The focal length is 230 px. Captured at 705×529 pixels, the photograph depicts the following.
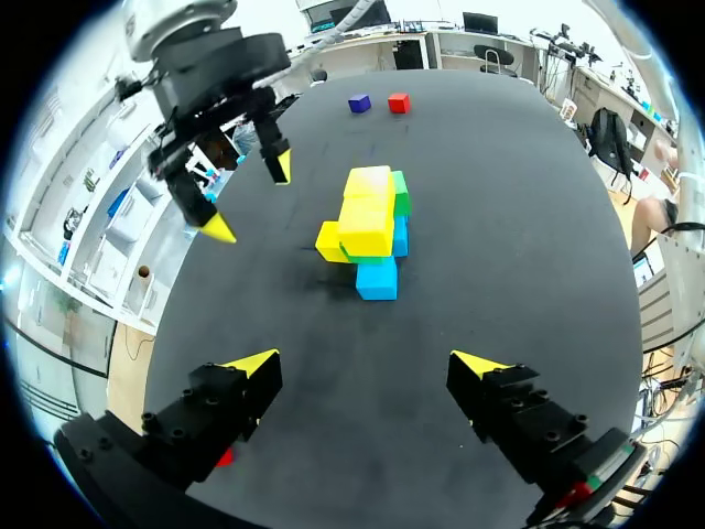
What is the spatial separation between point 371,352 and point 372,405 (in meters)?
0.047

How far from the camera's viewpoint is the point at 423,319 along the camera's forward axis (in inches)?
7.60

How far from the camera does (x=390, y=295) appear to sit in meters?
0.198

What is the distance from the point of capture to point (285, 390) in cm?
19.0

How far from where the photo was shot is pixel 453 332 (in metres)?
0.182

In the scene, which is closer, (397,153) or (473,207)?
(473,207)

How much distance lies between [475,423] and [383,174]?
15.9cm

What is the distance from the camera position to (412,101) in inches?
14.57

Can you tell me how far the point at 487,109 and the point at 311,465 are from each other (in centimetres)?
58.6

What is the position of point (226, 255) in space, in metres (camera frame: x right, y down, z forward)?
(-0.195, -0.020, 0.289)

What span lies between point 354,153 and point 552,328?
1.108 feet

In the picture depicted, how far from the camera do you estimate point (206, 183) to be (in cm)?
122.5

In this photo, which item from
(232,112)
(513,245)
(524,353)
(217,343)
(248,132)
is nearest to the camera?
(232,112)

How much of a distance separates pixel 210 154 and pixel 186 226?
691 mm

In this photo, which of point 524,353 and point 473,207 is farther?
point 473,207

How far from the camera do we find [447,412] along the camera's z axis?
152mm

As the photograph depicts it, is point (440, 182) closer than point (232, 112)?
No

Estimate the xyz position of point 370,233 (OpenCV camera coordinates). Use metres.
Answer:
(0.005, -0.022, 0.138)

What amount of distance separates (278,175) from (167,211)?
5.593ft

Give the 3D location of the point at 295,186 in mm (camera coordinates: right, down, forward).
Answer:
(-99, -121, 315)

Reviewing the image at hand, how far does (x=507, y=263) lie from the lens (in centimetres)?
19.4

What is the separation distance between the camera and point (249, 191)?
1.135 ft

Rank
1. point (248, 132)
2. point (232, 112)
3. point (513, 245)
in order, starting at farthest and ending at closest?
point (248, 132) > point (513, 245) > point (232, 112)
